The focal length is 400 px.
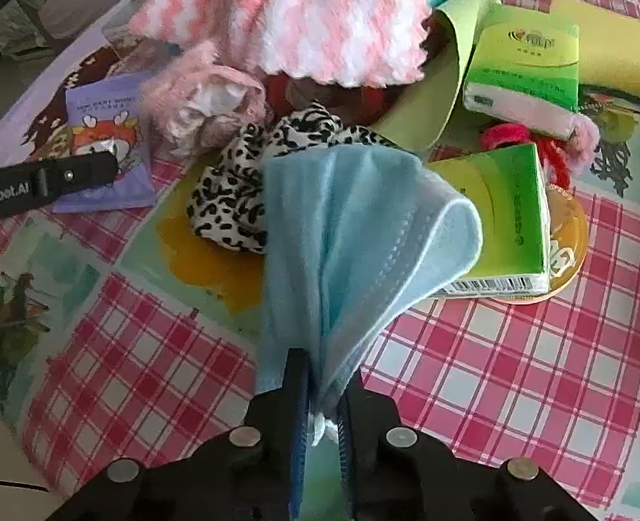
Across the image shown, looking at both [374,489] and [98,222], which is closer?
[374,489]

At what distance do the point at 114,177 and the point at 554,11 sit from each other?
27.1 centimetres

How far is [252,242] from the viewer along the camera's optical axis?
0.519 ft

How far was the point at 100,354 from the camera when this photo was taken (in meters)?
0.164

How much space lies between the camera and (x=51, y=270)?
19.9 centimetres

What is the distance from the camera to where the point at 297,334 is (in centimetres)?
11.3

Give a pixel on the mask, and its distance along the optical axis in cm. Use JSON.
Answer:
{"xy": [362, 240], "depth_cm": 10.6}

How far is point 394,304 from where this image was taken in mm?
97

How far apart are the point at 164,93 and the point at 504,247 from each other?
0.453 feet

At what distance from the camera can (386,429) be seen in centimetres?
8.3

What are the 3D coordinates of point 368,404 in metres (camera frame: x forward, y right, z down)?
(0.092, 0.012, 0.035)

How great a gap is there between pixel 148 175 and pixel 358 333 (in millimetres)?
165

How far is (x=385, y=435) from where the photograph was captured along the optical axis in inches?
3.05

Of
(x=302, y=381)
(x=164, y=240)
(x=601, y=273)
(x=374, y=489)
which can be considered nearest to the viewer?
(x=374, y=489)

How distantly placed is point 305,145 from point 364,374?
0.282ft

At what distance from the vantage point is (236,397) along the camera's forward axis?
0.466ft

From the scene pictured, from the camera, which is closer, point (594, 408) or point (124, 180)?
point (594, 408)

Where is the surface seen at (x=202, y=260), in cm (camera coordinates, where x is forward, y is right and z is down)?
(17.5, -5.4, 0.0)
